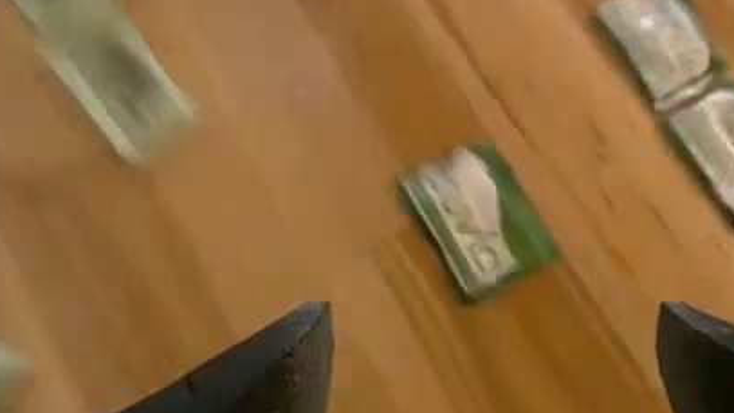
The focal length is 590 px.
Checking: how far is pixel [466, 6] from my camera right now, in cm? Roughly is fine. 23 cm or so.
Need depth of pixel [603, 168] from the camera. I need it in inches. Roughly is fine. The camera is 8 in from pixel [603, 168].
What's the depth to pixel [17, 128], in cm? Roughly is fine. 23 cm, roughly.
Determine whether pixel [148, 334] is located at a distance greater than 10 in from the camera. No.
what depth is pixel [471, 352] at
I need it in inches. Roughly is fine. Roughly 8 in.
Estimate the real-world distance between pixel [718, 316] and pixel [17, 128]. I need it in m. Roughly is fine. roughly 0.26 m
